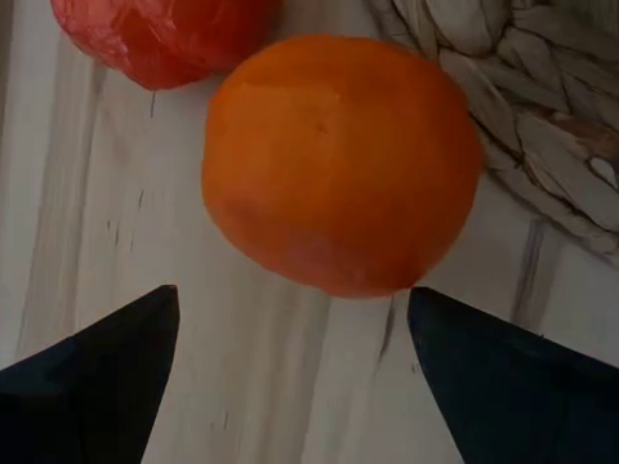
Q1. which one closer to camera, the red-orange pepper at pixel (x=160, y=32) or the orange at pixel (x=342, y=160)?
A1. The orange

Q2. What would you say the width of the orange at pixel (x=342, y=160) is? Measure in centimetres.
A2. 6.8 centimetres

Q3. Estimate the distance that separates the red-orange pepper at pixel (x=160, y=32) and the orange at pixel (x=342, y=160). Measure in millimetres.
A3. 72 millimetres

